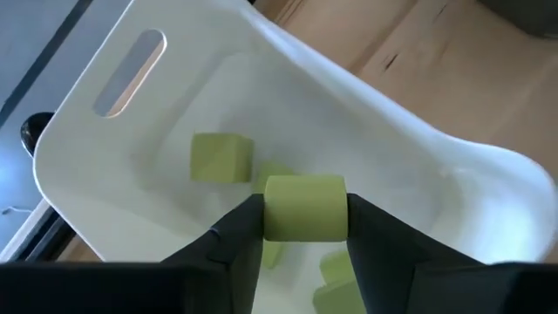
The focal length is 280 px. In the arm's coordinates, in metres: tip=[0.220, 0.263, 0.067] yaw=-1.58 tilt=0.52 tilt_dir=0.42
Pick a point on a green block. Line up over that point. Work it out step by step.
Green block: pixel (304, 207)
Where the gripper would land: (307, 208)
Error right in the image ~ 0.002 m
Error up in the image ~ 0.002 m
Image right, in the arm's axes = (cos(yaw), sin(yaw)) = (cos(-1.58), sin(-1.58)) = (-0.009, -1.000)
Image up, in the arm's axes = (-sin(yaw), cos(yaw)) = (1.000, -0.009)
Move = error right * image right + error up * image up = 0.002 * (-0.009, -1.000) + 0.002 * (1.000, -0.009) = (0.002, -0.002) m
Goal = tip + move = (0.220, 0.263) + (0.002, -0.002) = (0.222, 0.261) m
Distance to move = sqrt(0.002**2 + (-0.002)**2) = 0.003 m
Lined up already (within 0.02 m)? 0.003 < 0.02, so yes
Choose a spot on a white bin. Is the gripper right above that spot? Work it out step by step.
White bin: pixel (366, 114)
Where the gripper would land: (307, 208)
Error right in the image ~ 0.028 m
Error up in the image ~ 0.053 m
Image right, in the arm's axes = (cos(yaw), sin(yaw)) = (cos(-1.58), sin(-1.58)) = (-0.009, -1.000)
Image up, in the arm's axes = (-sin(yaw), cos(yaw)) = (1.000, -0.009)
Move = error right * image right + error up * image up = 0.028 * (-0.009, -1.000) + 0.053 * (1.000, -0.009) = (0.053, -0.028) m
Goal = tip + move = (0.220, 0.263) + (0.053, -0.028) = (0.273, 0.235) m
Distance to move = sqrt(0.053**2 + (-0.028)**2) = 0.060 m
Lined up (within 0.02 m)? 0.060 >= 0.02, so no
